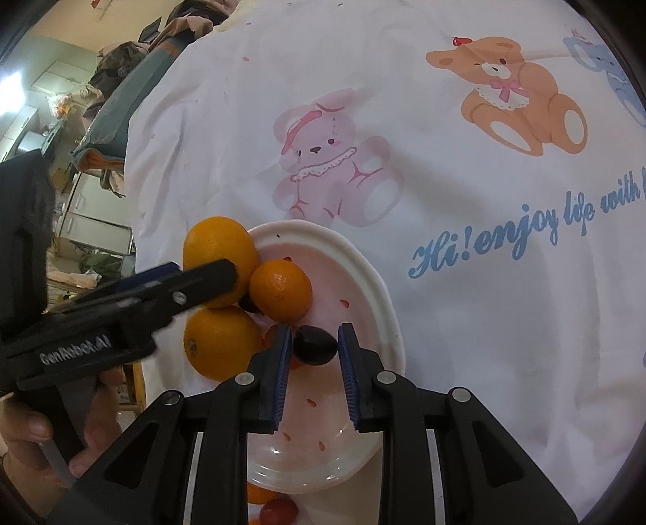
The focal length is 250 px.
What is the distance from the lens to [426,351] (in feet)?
0.39

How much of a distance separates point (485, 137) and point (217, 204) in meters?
0.24

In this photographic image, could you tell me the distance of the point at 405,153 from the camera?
0.14 meters

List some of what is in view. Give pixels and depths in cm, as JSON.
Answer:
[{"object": "dark grape", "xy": [315, 345], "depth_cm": 13.3}]

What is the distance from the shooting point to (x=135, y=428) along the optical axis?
0.05 metres

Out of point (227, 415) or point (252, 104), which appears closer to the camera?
point (227, 415)

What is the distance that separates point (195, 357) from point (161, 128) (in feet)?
1.35

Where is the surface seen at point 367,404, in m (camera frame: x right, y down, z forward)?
(0.017, 0.042, 0.068)

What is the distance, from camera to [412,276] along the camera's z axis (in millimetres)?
131

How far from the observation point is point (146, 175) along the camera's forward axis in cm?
32.8

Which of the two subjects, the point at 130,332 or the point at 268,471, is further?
the point at 268,471

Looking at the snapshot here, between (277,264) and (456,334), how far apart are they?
4.48 inches

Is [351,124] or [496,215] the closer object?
[496,215]

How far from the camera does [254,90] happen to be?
245 mm

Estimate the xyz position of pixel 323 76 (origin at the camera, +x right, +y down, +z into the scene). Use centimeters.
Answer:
(1.0, -19.7, 19.9)

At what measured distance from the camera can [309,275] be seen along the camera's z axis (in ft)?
0.56

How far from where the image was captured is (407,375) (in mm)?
121

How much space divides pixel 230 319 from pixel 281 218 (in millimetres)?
88
